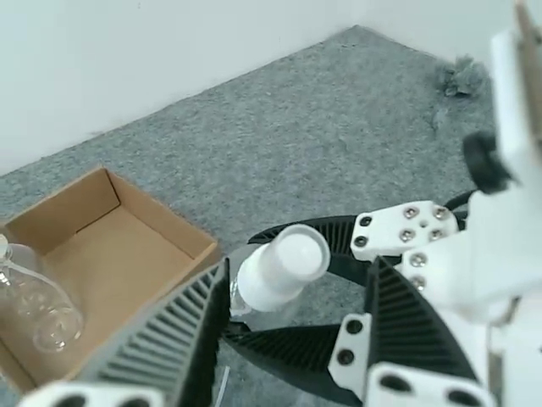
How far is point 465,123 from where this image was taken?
23.01 inches

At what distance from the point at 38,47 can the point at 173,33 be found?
193 mm

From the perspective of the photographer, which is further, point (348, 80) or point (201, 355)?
point (348, 80)

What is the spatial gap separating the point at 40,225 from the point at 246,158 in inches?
10.45

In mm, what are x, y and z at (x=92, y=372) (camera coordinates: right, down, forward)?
(-37, 34, 78)

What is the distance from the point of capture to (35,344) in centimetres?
35.8

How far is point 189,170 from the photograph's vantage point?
531 millimetres

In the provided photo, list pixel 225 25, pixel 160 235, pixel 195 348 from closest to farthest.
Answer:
1. pixel 195 348
2. pixel 160 235
3. pixel 225 25

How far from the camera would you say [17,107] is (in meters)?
0.499

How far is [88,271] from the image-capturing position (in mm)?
401

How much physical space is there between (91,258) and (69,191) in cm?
7.9

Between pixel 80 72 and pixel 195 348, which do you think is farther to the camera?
pixel 80 72

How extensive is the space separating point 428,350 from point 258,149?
1.614 feet

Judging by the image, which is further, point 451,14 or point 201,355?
point 451,14

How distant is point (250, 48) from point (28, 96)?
0.375 metres

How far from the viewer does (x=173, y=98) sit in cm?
64.7

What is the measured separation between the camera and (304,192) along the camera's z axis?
0.503 m

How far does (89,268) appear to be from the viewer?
1.326 ft

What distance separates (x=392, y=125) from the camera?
58.3 cm

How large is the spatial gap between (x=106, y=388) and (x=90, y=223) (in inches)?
16.22

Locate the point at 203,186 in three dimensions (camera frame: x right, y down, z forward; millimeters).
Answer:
(-91, -26, 513)

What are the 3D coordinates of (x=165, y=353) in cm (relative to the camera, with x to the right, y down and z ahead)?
(-2.4, 3.3, 8.6)

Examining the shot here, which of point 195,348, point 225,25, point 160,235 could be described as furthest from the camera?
point 225,25
